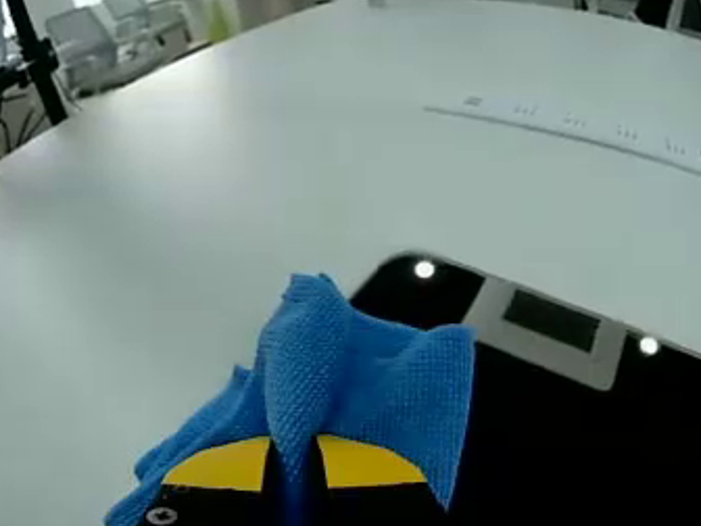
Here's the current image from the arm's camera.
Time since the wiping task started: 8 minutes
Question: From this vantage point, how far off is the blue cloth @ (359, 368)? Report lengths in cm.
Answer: The blue cloth @ (359, 368) sits about 12.9 centimeters away.

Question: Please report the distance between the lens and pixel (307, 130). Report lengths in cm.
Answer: Depth: 32.7 centimeters.

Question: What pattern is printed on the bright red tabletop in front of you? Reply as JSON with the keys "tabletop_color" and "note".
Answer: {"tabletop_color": "white", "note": "The tabletop is not red; it is plain white with no printed pattern visible."}

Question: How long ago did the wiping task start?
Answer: The wiping task started 8 minutes ago.

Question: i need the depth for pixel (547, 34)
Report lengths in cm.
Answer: Close to 52.1 centimeters.

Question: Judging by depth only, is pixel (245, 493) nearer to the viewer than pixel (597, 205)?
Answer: Yes

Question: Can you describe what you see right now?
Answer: I see my yellow and black gripper holding a crumpled blue cloth beside a glossy black panel with a small grey-framed display, on a large white table with chairs in the background.

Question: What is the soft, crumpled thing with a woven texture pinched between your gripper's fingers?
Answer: A blue cloth

